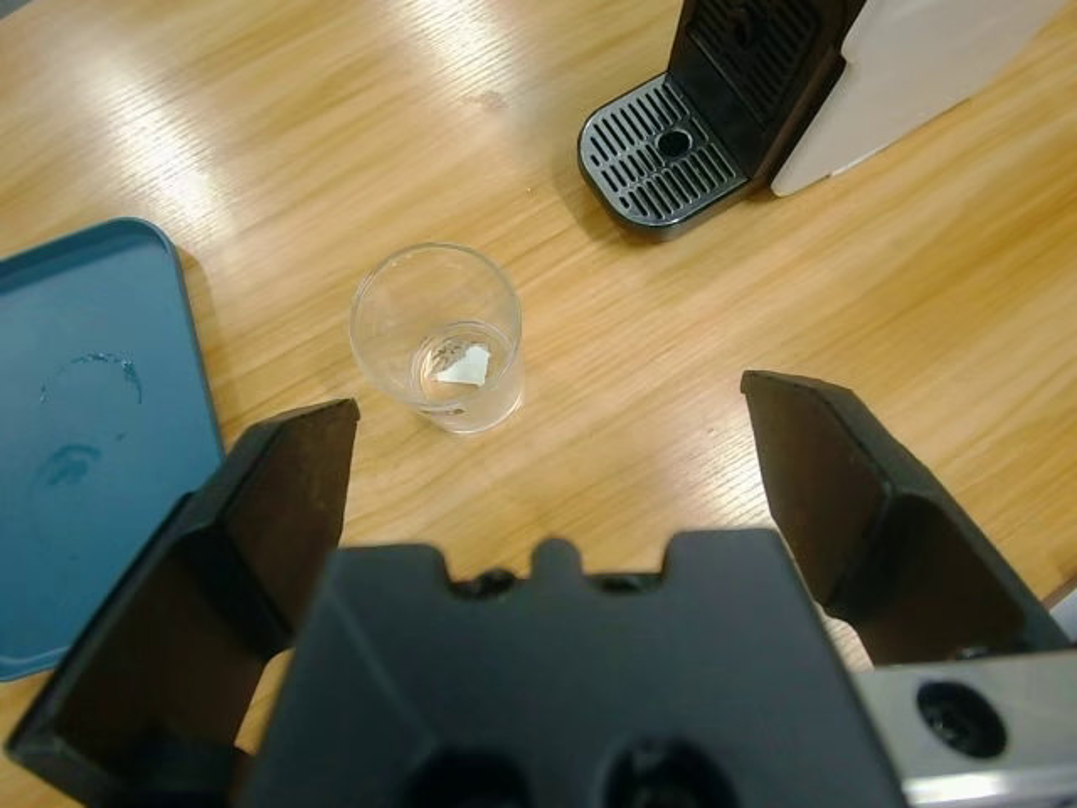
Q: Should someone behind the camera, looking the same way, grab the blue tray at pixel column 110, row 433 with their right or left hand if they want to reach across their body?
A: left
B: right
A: B
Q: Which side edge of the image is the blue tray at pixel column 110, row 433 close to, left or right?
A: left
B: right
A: A
